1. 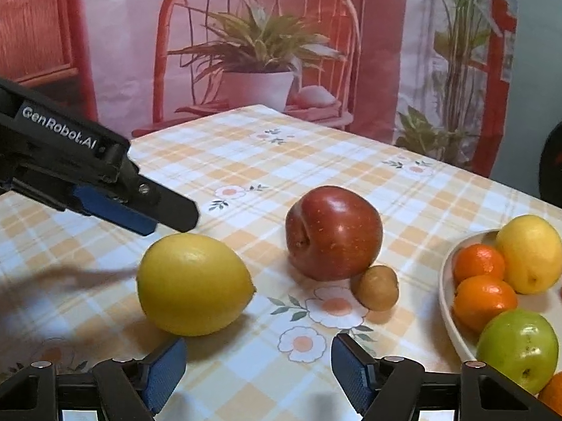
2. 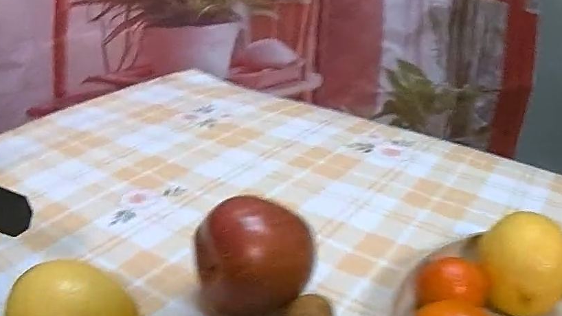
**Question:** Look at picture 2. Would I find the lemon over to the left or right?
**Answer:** Right

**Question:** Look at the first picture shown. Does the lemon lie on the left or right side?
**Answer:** Left

